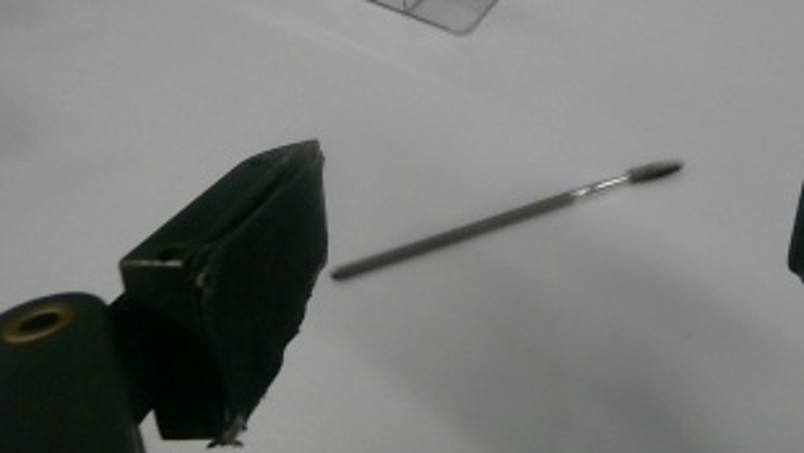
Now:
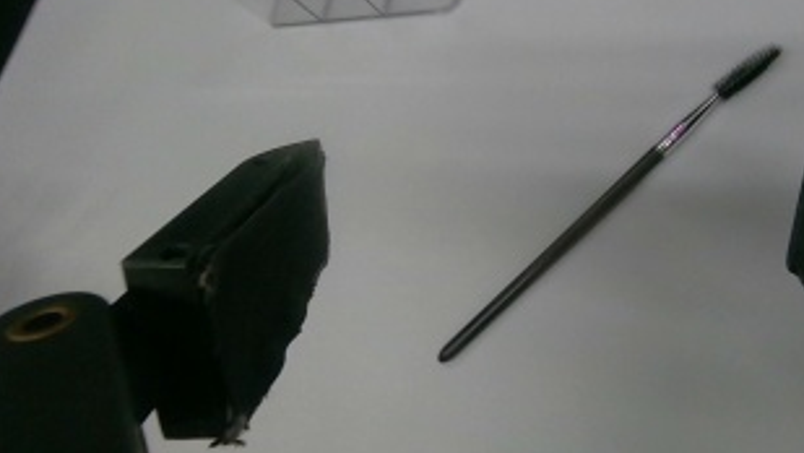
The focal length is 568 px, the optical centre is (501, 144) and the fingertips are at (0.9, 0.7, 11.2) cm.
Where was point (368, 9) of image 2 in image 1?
[397, 2]
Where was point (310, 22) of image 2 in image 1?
out of view
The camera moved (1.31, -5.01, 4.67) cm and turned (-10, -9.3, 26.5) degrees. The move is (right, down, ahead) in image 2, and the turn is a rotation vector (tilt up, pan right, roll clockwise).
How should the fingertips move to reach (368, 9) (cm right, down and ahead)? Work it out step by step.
In image 1: (397, 2)
Lens distortion: small
Without the rotation = (397, 2) rotated by (10, 9.3, -26.5) degrees = (408, -57)
Shift in y = -57 − 9 = -66 px
Pixels from centre = -57 − 144 = -201 px
Depth = (focal length × move down − pixels from centre × move ahead) / shift = (568 × (-5.01) − (-201) × 4.67) / (-66) = (-2845.68 − (-938.67)) / (-66) = -1907.01 / (-66) = 28.9 cm
Right of the camera = (x − centre x) × depth / focal length = (368 − 501) × 28.9 / 568 = -6.8 cm
Down from the camera = (y − centre y) × depth / focal length = (9 − 144) × 28.9 / 568 = -6.9 cm
Offset = (right, down, depth) − fingertips = (-6.8, -6.9, 28.9) − (0.9, 0.7, 11.2) = (-7.7, -7.6, 17.7) cm
Between the fingers? no
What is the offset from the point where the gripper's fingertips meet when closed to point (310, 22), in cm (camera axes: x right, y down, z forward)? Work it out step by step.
In image 1: out of view, so can't triangulate
Depth ≈ 31.1 cm
Right of the camera = (x − centre x) × depth / focal length = (310 − 501) × 31.1 / 568 = -10.5 cm
Down from the camera = (y − centre y) × depth / focal length = (22 − 144) × 31.1 / 568 = -6.7 cm
Offset = (right, down, depth) − fingertips = (-10.5, -6.7, 31.1) − (0.9, 0.7, 11.2) = (-11.4, -7.4, 19.9) cm
Between the fingers? no
